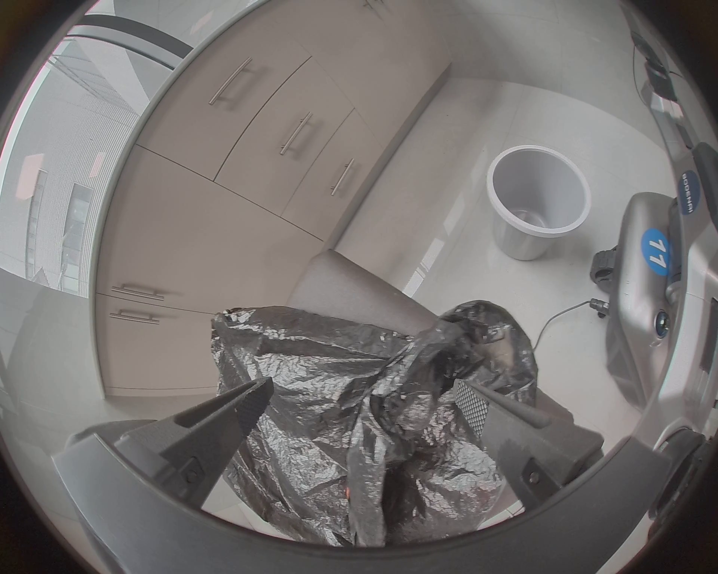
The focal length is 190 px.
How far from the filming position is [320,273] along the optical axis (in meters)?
0.254

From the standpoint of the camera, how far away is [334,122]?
49.3cm

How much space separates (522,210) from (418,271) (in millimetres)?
394

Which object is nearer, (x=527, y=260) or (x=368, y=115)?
(x=527, y=260)

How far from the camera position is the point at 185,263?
1.344 feet

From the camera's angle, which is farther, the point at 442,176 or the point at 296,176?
the point at 442,176

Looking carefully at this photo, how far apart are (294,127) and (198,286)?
0.524m

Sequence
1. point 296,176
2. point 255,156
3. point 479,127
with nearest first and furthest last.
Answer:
point 255,156 → point 296,176 → point 479,127

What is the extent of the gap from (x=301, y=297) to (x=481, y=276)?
528mm

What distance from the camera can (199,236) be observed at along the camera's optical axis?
410 mm

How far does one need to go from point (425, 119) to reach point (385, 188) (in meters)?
0.465

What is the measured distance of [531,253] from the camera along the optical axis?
0.400 metres

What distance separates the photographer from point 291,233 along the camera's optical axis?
2.011ft

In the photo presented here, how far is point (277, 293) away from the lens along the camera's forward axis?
0.693 metres

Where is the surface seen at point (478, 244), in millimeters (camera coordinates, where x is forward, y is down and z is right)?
(550, -139, 382)

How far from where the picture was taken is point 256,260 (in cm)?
56.6

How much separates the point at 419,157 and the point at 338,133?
0.386 meters

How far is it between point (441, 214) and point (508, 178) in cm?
27.0

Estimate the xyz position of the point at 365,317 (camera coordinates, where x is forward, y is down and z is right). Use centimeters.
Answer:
(21.1, 3.2, 0.7)

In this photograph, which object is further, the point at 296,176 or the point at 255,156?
the point at 296,176

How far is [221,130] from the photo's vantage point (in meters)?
0.316

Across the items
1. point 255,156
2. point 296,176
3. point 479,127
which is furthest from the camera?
point 479,127

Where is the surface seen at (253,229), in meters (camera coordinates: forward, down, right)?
(0.512, -0.171, -0.306)
